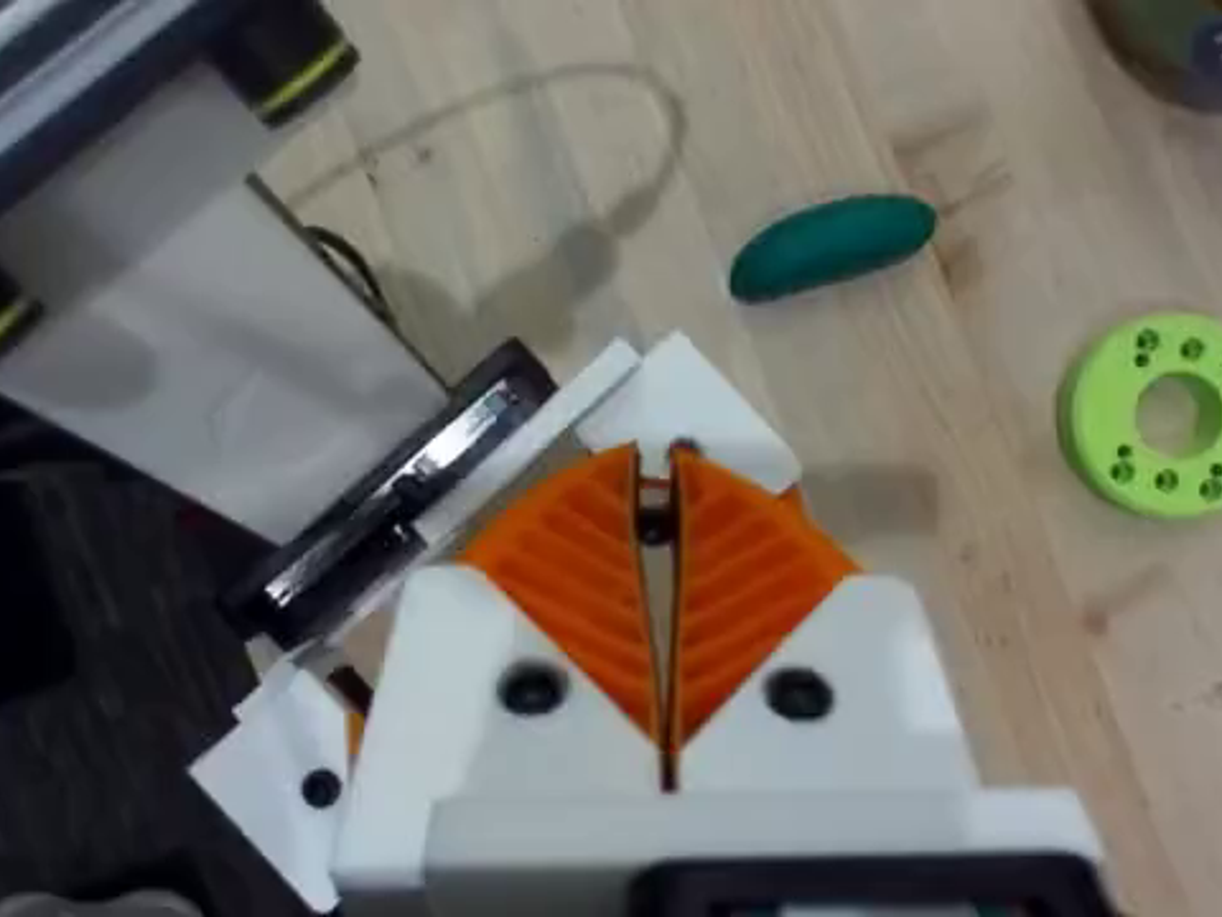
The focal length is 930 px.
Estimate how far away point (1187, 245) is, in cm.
41.5
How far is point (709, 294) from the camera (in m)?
0.422
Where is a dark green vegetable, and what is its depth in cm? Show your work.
Location: (841, 240)
Opposite edges: (731, 269), (935, 214)
Size in the image = sqrt((935 - 731)^2 + (269 - 214)^2) = 211 px
Real size ≈ 8.9 cm
Depth = focal length * real size / size in the image = 930 * 8.9 / 211 = 39.2 cm
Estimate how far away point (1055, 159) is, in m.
0.419
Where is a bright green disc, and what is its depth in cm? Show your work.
Location: (1179, 345)
Opposite edges: (1171, 314), (1171, 518)
Size in the image = 518 - 314 = 204 px
Real size ≈ 8.6 cm
Depth = focal length * real size / size in the image = 930 * 8.6 / 204 = 39.2 cm
